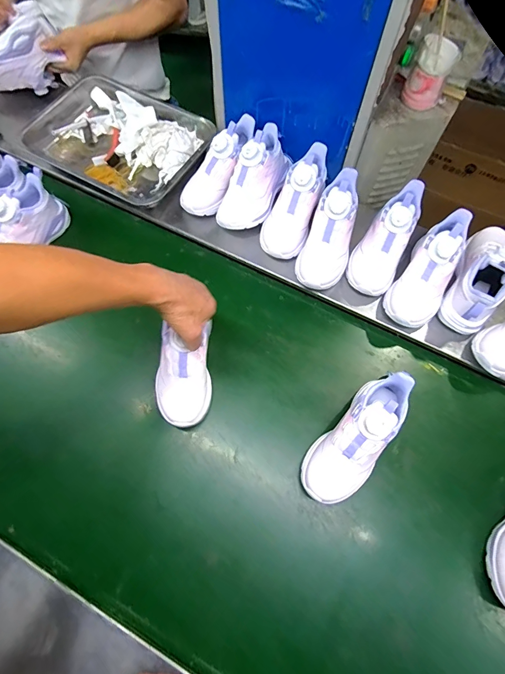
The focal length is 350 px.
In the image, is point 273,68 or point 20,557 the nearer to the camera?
point 20,557

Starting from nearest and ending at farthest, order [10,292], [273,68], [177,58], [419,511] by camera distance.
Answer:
[10,292]
[419,511]
[273,68]
[177,58]

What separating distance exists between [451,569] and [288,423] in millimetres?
310

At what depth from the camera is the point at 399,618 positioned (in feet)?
1.592

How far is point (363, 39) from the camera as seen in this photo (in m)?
0.486

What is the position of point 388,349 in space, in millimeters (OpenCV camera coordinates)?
(247, 22, 628)

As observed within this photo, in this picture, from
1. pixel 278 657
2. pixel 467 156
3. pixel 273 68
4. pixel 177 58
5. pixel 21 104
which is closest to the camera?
pixel 278 657

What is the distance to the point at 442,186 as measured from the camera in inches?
49.59

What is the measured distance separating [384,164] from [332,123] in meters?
0.138

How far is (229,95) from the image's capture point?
2.180ft

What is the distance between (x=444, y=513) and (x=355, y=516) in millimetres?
140

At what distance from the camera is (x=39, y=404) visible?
594 millimetres

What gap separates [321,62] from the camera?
54.1 cm

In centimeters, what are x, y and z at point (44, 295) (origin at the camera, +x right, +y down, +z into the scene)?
(-17.5, -3.5, 29.1)

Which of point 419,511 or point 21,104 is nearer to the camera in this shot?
point 419,511

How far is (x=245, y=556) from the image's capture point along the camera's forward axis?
50.7 centimetres

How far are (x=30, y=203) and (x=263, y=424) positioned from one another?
0.601m

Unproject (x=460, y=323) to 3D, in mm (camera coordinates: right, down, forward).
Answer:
(349, -23, 581)

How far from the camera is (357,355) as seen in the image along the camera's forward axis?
62.4 centimetres

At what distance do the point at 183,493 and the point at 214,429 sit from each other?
0.341 ft

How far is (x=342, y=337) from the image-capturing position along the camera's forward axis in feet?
2.088

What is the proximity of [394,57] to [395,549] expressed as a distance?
705 mm

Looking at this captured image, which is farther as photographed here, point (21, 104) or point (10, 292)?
point (21, 104)
